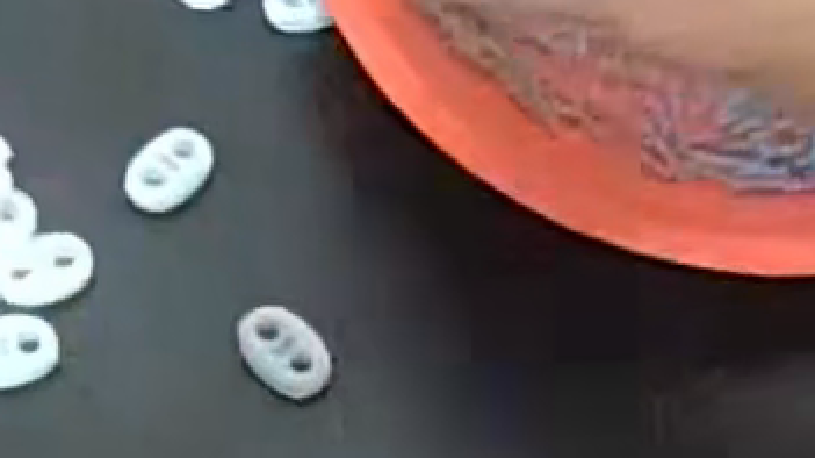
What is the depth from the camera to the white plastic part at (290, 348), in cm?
34.6
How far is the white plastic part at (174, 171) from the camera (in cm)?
36.6
